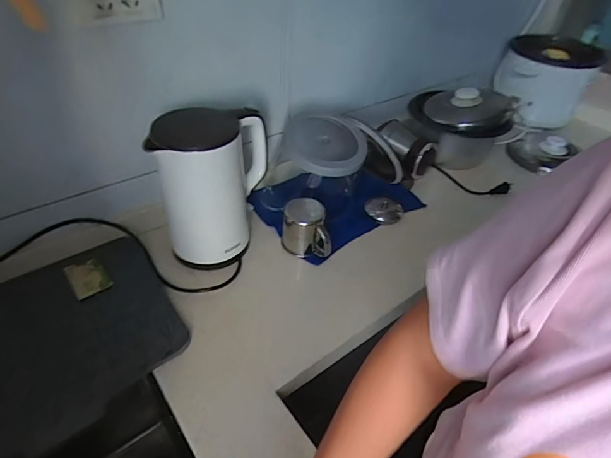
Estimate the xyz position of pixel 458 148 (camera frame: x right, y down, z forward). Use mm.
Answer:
(360, -190, 946)

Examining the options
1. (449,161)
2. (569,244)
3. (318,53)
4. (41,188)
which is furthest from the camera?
(449,161)

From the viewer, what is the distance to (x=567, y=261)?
0.624 feet

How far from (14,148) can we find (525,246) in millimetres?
673

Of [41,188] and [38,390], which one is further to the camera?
[41,188]

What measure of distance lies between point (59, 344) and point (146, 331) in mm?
118

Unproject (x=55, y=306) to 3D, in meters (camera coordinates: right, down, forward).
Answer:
(-0.379, 0.118, 0.610)

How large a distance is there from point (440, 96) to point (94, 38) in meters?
0.835

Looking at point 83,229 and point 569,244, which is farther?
point 83,229

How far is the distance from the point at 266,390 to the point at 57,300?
0.353 m

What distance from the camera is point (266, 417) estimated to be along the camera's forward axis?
523 millimetres

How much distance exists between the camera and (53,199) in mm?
648

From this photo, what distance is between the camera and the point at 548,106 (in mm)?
1187

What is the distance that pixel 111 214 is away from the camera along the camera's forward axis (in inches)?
27.53

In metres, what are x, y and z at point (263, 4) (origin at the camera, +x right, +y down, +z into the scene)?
(-0.064, -0.340, 0.608)

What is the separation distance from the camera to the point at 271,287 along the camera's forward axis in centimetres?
68.0

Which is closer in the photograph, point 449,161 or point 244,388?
point 244,388

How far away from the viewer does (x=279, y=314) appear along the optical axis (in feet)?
2.127

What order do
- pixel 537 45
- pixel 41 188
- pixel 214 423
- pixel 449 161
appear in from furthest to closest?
pixel 537 45, pixel 449 161, pixel 41 188, pixel 214 423

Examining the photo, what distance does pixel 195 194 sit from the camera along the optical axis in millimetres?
594

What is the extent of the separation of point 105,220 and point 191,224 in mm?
181

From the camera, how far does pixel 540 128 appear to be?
1.193m

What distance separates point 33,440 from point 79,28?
0.519 metres
